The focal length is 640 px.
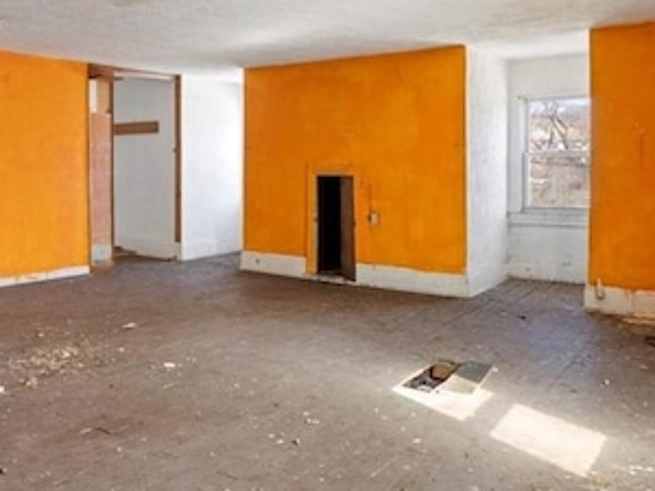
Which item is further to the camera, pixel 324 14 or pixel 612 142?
pixel 612 142

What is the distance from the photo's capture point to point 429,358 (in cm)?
467

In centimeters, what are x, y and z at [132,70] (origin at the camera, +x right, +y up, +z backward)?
(-252, 224, -779)

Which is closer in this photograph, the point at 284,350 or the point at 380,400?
the point at 380,400

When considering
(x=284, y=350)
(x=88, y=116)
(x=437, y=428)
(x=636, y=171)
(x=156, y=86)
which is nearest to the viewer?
(x=437, y=428)

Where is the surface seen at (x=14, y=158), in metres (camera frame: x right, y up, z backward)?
(-3.46, 0.95, -6.61)

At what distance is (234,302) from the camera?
634 cm

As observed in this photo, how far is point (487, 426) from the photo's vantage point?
3.53 m

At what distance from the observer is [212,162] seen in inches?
370

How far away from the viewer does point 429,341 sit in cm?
513

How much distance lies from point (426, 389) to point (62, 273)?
4.90 meters

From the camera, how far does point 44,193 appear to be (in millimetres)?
6973

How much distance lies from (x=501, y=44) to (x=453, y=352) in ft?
11.4

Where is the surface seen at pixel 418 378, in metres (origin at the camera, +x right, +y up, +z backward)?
(0.52, -0.80, -4.23)

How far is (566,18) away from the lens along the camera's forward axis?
219 inches

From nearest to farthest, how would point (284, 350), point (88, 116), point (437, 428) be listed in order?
point (437, 428), point (284, 350), point (88, 116)

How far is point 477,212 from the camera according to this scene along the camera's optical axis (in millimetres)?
7017

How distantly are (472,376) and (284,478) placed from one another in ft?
6.06

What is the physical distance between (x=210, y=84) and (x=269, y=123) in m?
1.85

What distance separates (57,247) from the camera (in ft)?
23.6

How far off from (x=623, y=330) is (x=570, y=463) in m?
2.81

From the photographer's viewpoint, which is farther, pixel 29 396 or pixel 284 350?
pixel 284 350

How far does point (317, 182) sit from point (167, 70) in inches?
99.0
